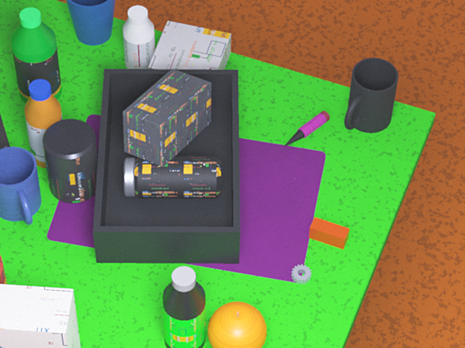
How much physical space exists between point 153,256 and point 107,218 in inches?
4.07

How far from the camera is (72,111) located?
212.8 centimetres

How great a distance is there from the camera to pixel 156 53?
214.6cm

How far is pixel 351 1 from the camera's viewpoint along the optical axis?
129.42 inches

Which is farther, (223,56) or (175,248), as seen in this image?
(223,56)

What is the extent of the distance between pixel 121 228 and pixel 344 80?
4.352ft

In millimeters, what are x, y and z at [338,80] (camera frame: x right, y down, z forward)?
(238, -211, 3131)

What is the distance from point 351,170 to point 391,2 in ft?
4.260

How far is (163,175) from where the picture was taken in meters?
1.979

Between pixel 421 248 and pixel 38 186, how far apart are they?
3.585 feet

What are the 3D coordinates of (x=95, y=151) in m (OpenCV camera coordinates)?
(-0.193, -0.032, 1.967)

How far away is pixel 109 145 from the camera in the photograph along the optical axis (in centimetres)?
206.9

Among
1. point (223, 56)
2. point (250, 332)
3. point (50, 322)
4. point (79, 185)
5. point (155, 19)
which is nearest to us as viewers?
point (50, 322)

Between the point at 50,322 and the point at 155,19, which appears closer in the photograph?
the point at 50,322

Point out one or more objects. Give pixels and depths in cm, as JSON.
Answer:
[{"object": "marker", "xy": [309, 127], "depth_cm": 209.5}, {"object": "block", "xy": [328, 233], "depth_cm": 196.3}]

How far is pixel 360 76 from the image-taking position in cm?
209.9

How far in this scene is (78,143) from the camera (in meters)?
1.946

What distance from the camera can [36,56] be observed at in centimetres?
204.5
